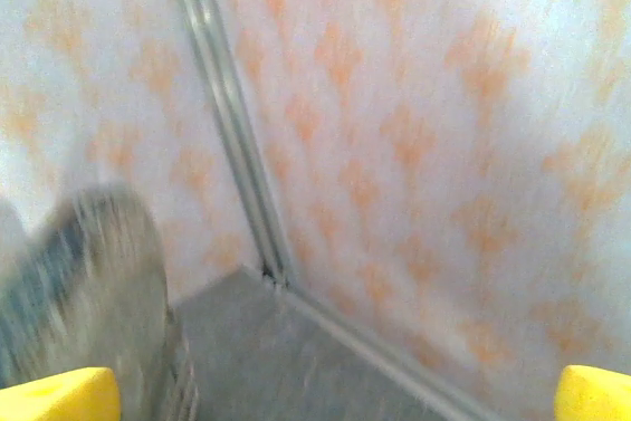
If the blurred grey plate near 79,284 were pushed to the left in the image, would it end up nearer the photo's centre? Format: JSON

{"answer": "no"}

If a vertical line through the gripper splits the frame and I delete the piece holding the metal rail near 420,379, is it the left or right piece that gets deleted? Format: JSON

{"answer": "right"}

